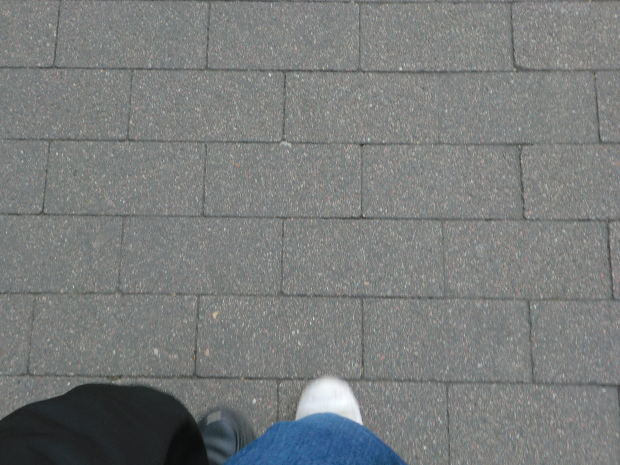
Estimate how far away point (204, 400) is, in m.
0.972
